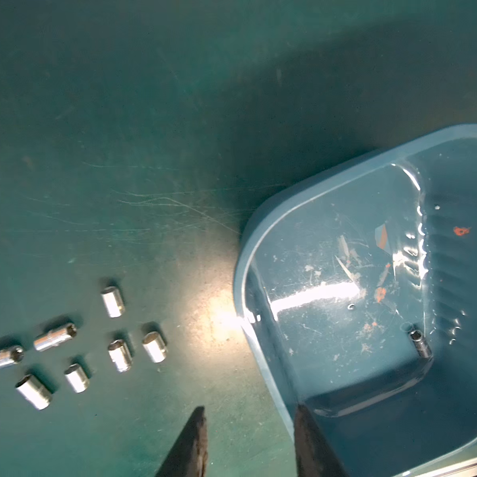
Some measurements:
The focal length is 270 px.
Input: Which direction, left or right, aligns the end effector with the small shiny steel socket near (x=7, y=356)? Tell me briefly.
Output: Left, as far as I can tell.
Input: What is the remaining forward travel for the fingers to reach the small shiny steel socket near (x=7, y=356)? Tell me briefly.
Output: 8.3 cm ahead.
